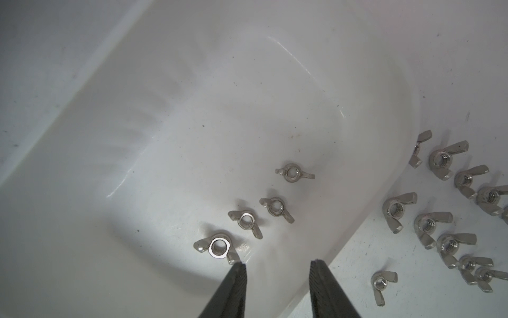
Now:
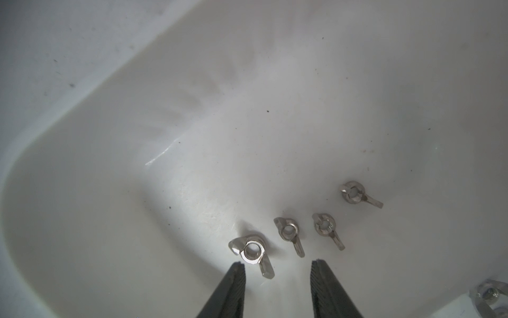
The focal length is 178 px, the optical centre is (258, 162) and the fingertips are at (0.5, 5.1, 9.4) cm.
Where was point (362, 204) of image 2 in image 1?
[301, 179]
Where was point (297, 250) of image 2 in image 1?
[255, 234]
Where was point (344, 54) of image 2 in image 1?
[254, 64]
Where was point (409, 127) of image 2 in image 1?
[322, 106]
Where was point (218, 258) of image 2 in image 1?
[192, 263]
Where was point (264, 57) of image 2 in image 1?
[187, 83]
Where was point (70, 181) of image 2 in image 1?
[36, 228]
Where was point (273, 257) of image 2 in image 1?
[238, 248]
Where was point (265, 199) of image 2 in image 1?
[220, 200]
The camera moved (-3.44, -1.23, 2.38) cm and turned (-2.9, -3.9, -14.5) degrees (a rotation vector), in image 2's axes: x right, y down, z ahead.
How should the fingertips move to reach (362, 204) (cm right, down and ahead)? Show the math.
In image 1: (301, 179)
Lens distortion: small
Without the rotation = (301, 179) rotated by (2.9, 3.9, 14.5) degrees = (309, 182)
Shift in x = 309 − 362 = -53 px
Pixels from centre = 309 − 258 = 51 px
Depth = (focal length × move right − pixels from centre × move ahead) / shift = (178 × (-3.44) − 51 × 2.38) / (-53) = (-612.32 − 121.38) / (-53) = -733.7 / (-53) = 13.8 cm
Right of the camera ≈ 8.1 cm
Down from the camera ≈ 3.0 cm
Offset = (right, down, depth) − fingertips = (8.1, 3.0, 13.8) − (0.5, 5.1, 9.4) = (7.6, -2.1, 4.4) cm
Is that point where the fingertips would close? no
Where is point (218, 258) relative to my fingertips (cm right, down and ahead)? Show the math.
In image 1: (192, 263)
Lens distortion: small
Without the rotation = (192, 263) rotated by (2.9, 3.9, 14.5) degrees = (186, 232)
Shift in x = 186 − 218 = -32 px
Pixels from centre = 186 − 258 = -72 px
Depth = (focal length × move right − pixels from centre × move ahead) / shift = (178 × (-3.44) − (-72) × 2.38) / (-32) = (-612.32 − (-171.36)) / (-32) = -440.96 / (-32) = 13.8 cm
Right of the camera ≈ -3.1 cm
Down from the camera ≈ 6.9 cm
Offset = (right, down, depth) − fingertips = (-3.1, 6.9, 13.8) − (0.5, 5.1, 9.4) = (-3.6, 1.8, 4.4) cm
Is that point where the fingertips would close? no
